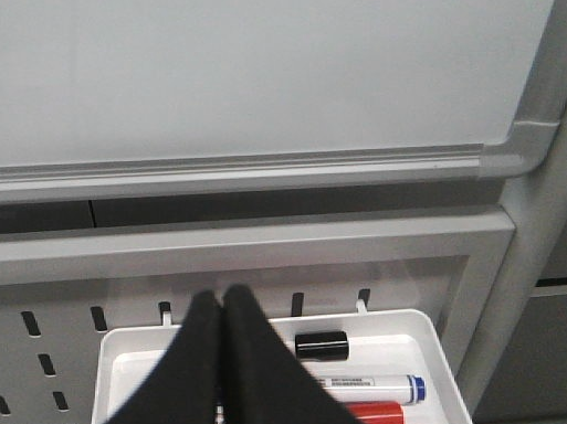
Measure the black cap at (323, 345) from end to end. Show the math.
Physical size: about 3.2 cm
Edges: (295, 345), (348, 345)
Apparent size = 348 - 295 = 53 px
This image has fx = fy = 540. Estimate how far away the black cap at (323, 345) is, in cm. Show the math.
Depth = focal length * physical size / apparent size = 540 * 3.2 / 53 = 32.6 cm
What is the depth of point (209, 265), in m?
0.288
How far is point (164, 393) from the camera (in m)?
0.075
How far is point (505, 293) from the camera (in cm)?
30.8
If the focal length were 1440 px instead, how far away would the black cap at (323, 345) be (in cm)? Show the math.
Depth = focal length * physical size / apparent size = 1440 * 3.2 / 53 = 86.9 cm
